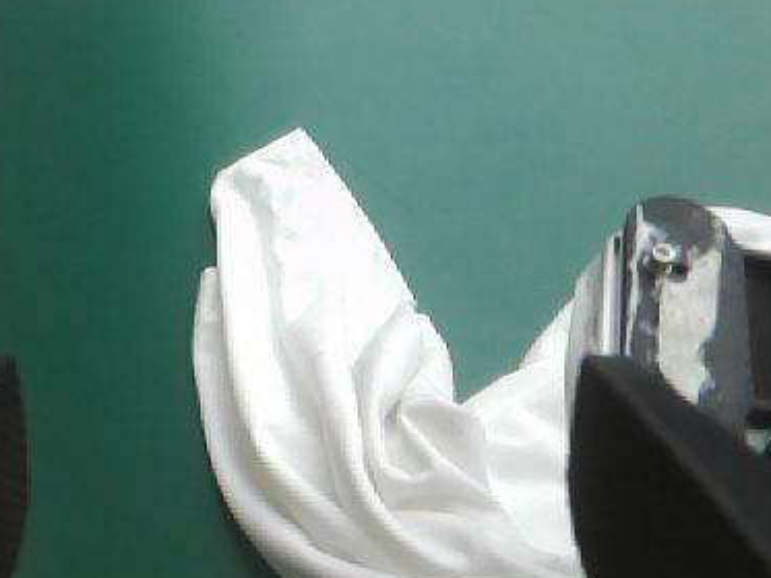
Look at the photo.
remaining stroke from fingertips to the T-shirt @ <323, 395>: 25.3 cm.
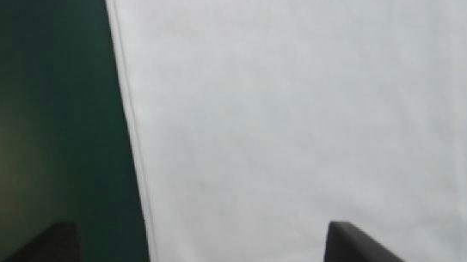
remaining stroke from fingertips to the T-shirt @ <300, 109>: 10.2 cm.
